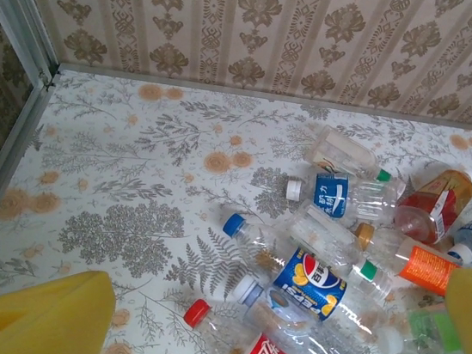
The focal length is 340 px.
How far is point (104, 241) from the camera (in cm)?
43.5
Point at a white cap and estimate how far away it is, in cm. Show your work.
Pixel: (389, 338)
Edge pixels: (376, 342), (402, 340)
Size in the image = √((402 − 376)² + (342 − 340)²) = 26 px
Actual size ≈ 3.1 cm
Depth = focal length × actual size ÷ size in the image = 340 × 3.1 ÷ 26 = 40.5 cm
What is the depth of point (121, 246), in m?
0.44
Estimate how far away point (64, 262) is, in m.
0.41
